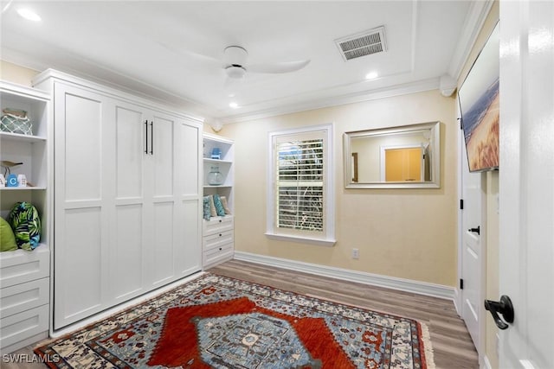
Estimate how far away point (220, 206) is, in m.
4.152
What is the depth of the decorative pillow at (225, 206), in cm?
428.7
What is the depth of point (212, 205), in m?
4.000
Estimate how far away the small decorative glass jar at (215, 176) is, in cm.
423.0
